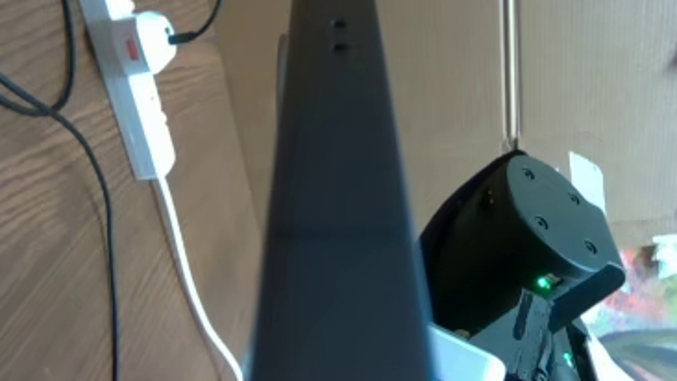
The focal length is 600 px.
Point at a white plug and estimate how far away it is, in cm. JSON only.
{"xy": [128, 36], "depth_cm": 50.9}
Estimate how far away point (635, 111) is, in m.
0.932
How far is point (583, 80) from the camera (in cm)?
91.2
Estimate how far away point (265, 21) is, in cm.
88.9
